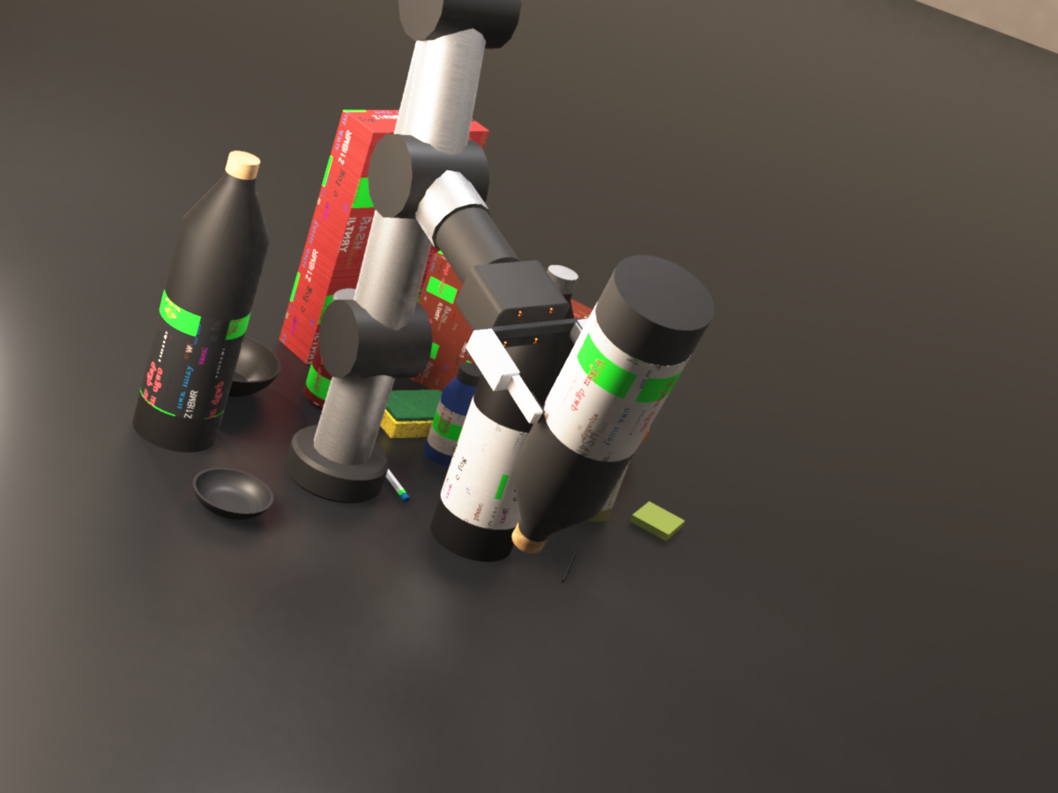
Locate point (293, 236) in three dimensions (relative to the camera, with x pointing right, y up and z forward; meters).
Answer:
(-0.308, 0.209, 2.501)

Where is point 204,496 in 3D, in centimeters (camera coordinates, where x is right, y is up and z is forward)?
(-31.9, -9.8, 187.8)

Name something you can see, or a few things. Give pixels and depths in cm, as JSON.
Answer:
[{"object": "tile", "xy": [657, 521], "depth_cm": 211.0}, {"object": "bowl", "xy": [232, 492], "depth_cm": 190.2}]

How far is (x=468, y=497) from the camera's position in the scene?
1.911 meters

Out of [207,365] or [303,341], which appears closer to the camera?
[207,365]

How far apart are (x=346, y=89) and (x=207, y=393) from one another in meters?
1.244

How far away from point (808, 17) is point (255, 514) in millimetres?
2984

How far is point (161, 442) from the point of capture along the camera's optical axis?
1.941 m

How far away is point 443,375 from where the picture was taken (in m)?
2.225

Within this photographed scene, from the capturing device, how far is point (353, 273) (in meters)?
2.168

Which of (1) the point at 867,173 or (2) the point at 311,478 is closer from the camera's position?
(2) the point at 311,478

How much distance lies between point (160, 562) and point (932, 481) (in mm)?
1091

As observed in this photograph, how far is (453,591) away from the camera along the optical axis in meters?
1.876

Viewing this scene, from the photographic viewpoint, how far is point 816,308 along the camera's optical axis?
2854mm

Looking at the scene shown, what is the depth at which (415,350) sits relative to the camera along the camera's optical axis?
1.909 metres

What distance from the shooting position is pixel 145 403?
6.359 feet

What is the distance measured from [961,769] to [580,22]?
229.2 cm

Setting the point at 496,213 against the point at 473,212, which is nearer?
the point at 473,212
